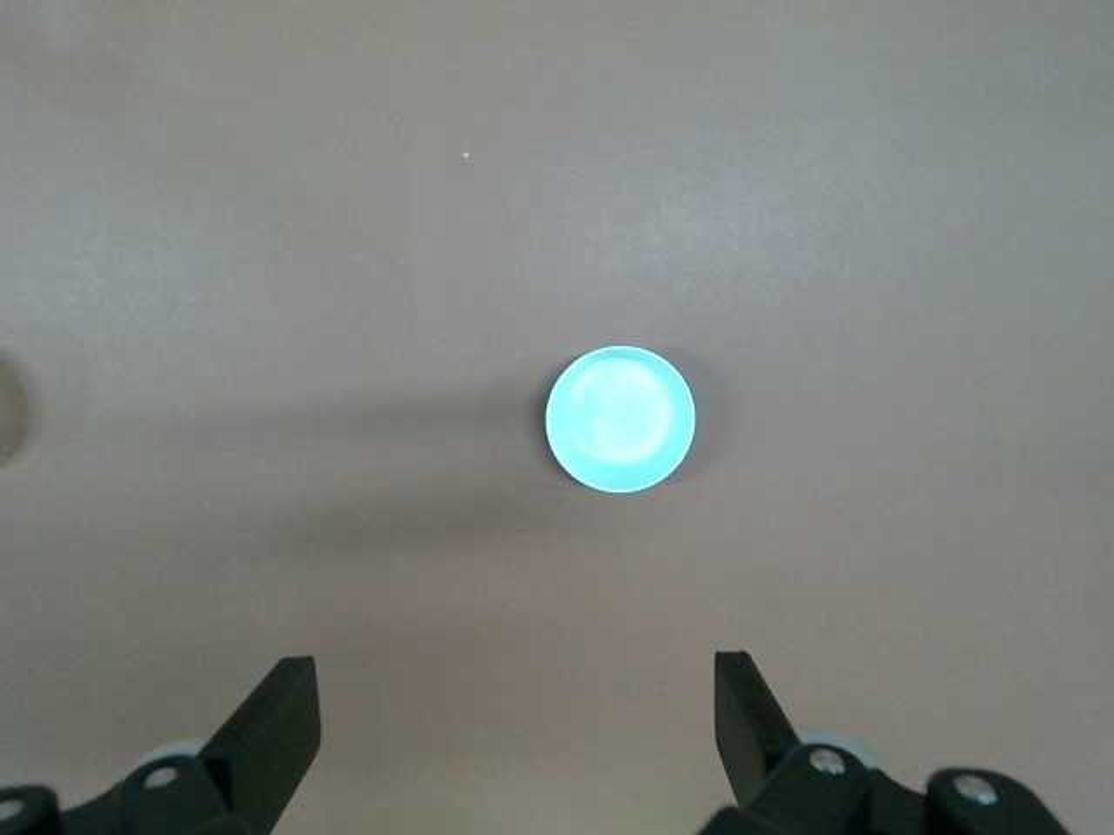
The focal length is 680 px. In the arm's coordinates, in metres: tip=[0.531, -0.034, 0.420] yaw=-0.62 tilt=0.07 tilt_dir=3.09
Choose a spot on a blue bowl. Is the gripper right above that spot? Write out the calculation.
Blue bowl: at (620, 413)
Spot straight below the gripper: (574, 413)
Gap right in the image: about 0.040 m
Gap up in the image: about -0.001 m
Image right, in the arm's axes = (cos(yaw), sin(yaw)) = (cos(-0.62), sin(-0.62)) = (0.814, -0.581)
Image up, in the arm's axes = (-sin(yaw), cos(yaw)) = (0.581, 0.814)
Move = gap right * image right + gap up * image up = 0.040 * (0.814, -0.581) + (-0.001) * (0.581, 0.814) = (0.032, -0.024) m
Target = tip + move = (0.531, -0.034) + (0.032, -0.024) = (0.563, -0.058) m
Distance to move = sqrt(0.032^2 + (-0.024)^2) = 0.040 m
Lined up (within 0.02 m)? 0.040 >= 0.02, so no
